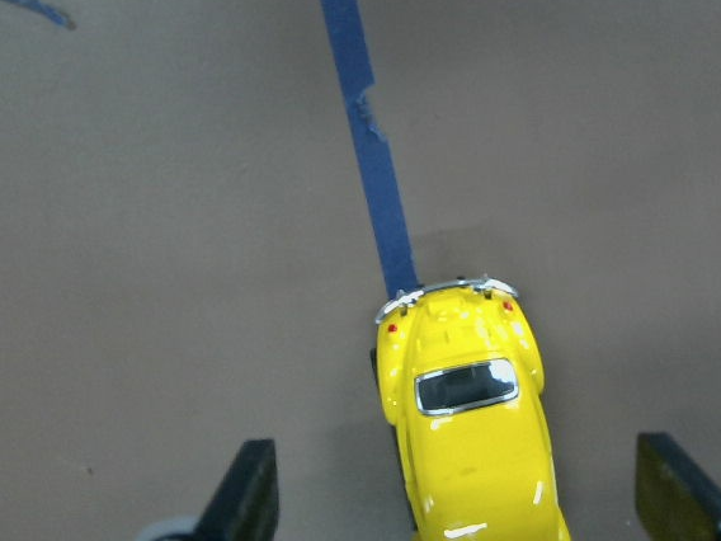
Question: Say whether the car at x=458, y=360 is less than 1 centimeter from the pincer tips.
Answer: Nope

